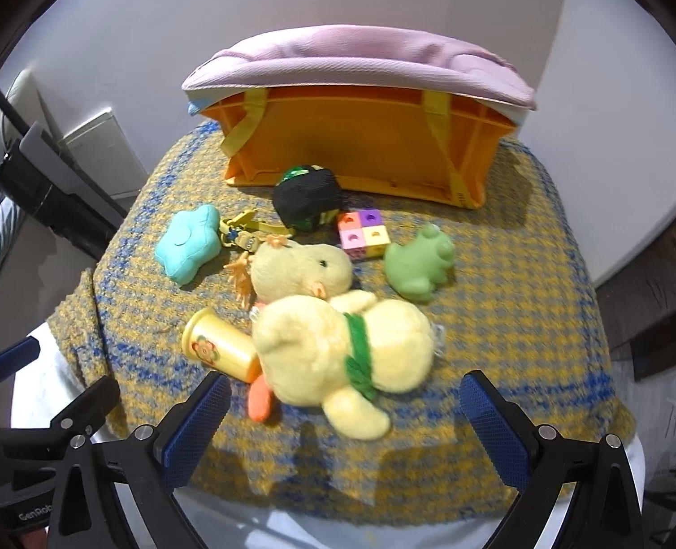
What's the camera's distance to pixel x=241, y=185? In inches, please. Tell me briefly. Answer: Pixel x=241, y=185 lies at roughly 11.4 inches from the camera.
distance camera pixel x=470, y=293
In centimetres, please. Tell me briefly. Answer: Seen from the camera, pixel x=470, y=293 lies at a depth of 21.9 centimetres.
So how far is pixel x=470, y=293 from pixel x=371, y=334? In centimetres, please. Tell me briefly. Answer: The Euclidean distance from pixel x=470, y=293 to pixel x=371, y=334 measures 11.3 centimetres.
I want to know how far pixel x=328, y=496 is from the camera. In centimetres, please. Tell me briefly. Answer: The estimated depth of pixel x=328, y=496 from the camera is 14.4 centimetres.
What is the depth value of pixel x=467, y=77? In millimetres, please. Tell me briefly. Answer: Pixel x=467, y=77 sits 144 millimetres from the camera.
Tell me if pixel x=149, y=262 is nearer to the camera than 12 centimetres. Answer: no
